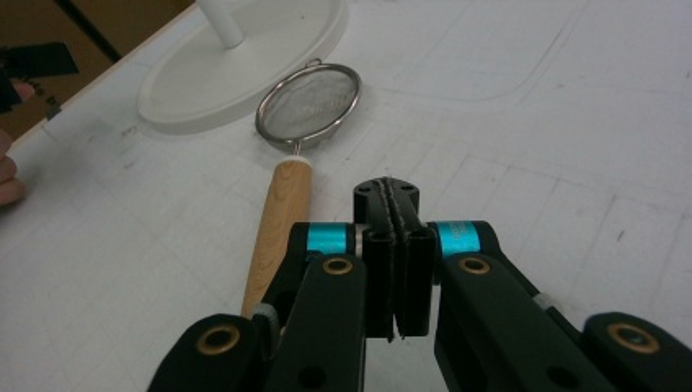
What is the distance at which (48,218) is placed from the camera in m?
0.272

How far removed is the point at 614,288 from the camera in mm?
113

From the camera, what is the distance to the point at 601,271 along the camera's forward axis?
0.383ft

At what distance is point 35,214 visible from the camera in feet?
0.929

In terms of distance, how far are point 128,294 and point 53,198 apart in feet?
0.546

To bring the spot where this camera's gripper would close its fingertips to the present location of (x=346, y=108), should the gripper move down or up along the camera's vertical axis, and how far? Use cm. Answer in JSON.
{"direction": "up", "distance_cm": 5.7}

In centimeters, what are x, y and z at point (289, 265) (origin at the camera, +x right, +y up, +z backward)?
(-1.2, -1.5, -7.9)

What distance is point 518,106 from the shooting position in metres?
0.173

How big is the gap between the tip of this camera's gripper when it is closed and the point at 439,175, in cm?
6.4

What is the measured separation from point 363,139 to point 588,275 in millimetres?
122

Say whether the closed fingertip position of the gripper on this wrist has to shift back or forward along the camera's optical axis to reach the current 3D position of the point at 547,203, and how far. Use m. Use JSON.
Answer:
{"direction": "forward", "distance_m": 0.025}

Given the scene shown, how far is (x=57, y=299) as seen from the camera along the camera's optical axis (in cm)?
20.8

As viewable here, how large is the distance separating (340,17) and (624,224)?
0.243 metres

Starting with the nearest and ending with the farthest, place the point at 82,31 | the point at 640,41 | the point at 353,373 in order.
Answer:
the point at 353,373 → the point at 640,41 → the point at 82,31

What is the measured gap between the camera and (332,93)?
0.236 metres

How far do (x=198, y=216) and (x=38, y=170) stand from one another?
24.4 cm

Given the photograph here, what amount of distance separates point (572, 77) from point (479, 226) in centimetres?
13.9

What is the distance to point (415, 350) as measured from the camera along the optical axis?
12.2cm

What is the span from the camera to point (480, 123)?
175 millimetres

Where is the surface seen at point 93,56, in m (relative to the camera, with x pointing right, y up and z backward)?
(-1.093, 0.604, -1.527)

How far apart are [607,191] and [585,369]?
113 millimetres

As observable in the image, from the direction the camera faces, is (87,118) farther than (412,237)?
Yes

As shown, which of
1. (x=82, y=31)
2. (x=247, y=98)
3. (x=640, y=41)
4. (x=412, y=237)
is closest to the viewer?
(x=412, y=237)

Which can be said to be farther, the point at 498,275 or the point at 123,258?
the point at 123,258

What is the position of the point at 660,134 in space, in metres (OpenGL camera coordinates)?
(0.124, 0.024, -0.138)

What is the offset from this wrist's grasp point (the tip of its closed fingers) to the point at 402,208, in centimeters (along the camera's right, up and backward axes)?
(0.4, 0.4, 3.1)
